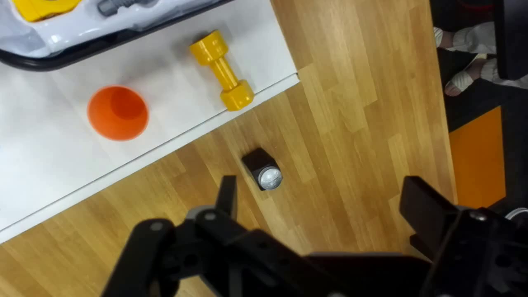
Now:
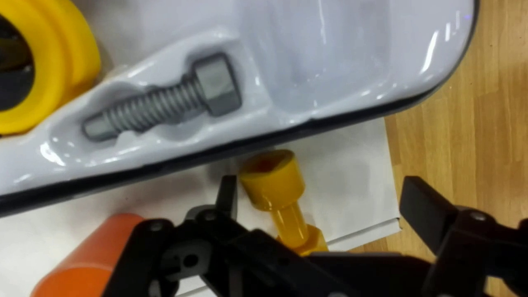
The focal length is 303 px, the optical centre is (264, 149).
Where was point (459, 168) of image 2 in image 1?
[356, 60]
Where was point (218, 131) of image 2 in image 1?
[168, 0]
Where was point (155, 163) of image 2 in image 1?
[139, 26]
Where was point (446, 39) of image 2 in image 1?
out of view
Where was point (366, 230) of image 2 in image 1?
[277, 82]
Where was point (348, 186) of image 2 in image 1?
[259, 53]
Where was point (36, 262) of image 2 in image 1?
[73, 128]
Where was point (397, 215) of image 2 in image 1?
[295, 70]
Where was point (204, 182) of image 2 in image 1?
[169, 60]
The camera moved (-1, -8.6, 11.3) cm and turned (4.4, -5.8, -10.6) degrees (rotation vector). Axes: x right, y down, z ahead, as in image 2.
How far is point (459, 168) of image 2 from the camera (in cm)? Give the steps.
Same point in image 1: (356, 60)
Lens distortion: small
With the camera's turn undone = (356, 60) rotated by (-4.4, 5.8, 10.6) degrees = (402, 103)
Disparity in y = 103 - 168 = -65 px
Pixels from centre = 103 - 149 = -46 px
Depth = (focal length * move down - pixels from centre * move ahead) / disparity = (303 * (-8.6) - (-46) * 11.3) / (-65) = (-2605.8 - (-519.8)) / (-65) = -2086 / (-65) = 32.1 cm
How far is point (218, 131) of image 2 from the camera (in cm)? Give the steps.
Same point in image 1: (168, 0)
Lens distortion: small
With the camera's turn undone = (168, 0) rotated by (-4.4, 5.8, 10.6) degrees = (228, 19)
Disparity in y = 19 - 131 = -112 px
Pixels from centre = 19 - 149 = -130 px
Depth = (focal length * move down - pixels from centre * move ahead) / disparity = (303 * (-8.6) - (-130) * 11.3) / (-112) = (-2605.8 - (-1469)) / (-112) = -1136.8 / (-112) = 10.2 cm
